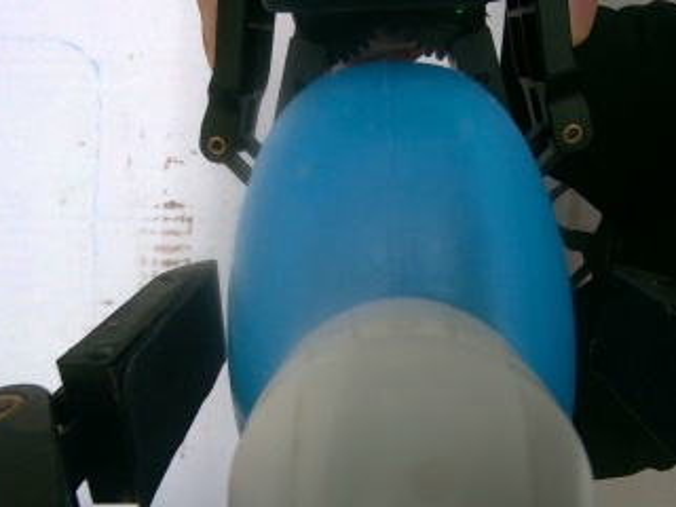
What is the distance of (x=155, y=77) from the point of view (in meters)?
0.357

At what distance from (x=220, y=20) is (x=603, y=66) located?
0.453 meters

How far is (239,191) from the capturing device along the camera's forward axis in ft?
1.179

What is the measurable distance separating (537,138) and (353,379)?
8.8 cm

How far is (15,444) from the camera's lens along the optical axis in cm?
6.8

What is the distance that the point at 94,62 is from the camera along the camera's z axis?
0.359m

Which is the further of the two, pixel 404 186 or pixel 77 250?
pixel 77 250

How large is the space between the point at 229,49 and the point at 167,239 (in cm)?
28.9

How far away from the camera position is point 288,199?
2.42 inches

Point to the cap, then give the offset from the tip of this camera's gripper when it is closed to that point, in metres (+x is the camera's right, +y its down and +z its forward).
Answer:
(410, 412), offset (-0.008, 0.009, -0.065)

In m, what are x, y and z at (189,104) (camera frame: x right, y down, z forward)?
(-0.113, -0.114, 0.357)

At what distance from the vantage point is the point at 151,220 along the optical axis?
0.366 meters

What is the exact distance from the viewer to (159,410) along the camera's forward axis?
0.293ft

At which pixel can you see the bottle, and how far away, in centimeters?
[400,241], 5.6 centimeters

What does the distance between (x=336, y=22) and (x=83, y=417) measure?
0.091 meters

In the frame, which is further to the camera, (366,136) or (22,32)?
(22,32)

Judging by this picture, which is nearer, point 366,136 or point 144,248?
point 366,136

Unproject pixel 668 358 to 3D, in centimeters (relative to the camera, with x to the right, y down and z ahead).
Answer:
(6.4, 2.0, 8.5)

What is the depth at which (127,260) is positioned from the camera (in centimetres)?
37.0
